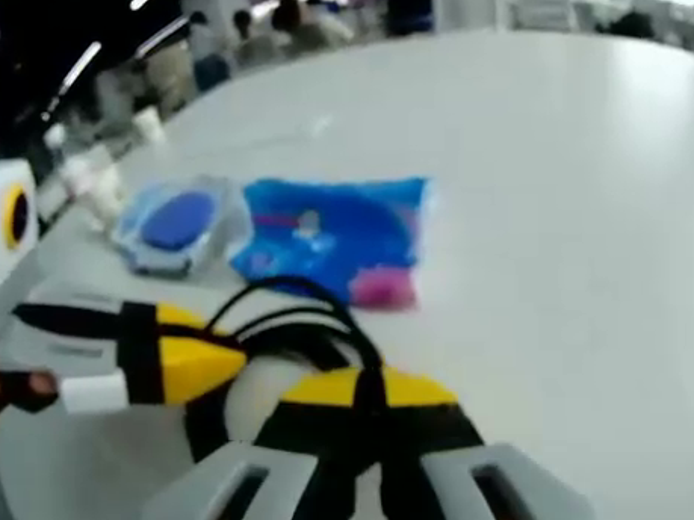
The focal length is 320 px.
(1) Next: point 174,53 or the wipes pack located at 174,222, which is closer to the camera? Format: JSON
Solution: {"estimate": "wipes pack located at 174,222"}
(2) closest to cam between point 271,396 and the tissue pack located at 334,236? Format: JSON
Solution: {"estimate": "point 271,396"}
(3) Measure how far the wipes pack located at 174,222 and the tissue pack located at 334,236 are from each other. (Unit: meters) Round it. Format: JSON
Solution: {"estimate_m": 0.19}
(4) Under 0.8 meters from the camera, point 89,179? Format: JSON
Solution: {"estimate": true}
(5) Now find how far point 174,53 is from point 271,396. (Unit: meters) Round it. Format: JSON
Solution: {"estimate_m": 5.80}
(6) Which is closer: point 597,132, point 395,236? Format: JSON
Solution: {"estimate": "point 395,236"}
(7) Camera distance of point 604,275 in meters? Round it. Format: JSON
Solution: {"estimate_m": 0.14}
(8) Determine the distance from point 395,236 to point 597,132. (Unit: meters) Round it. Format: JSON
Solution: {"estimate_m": 0.24}
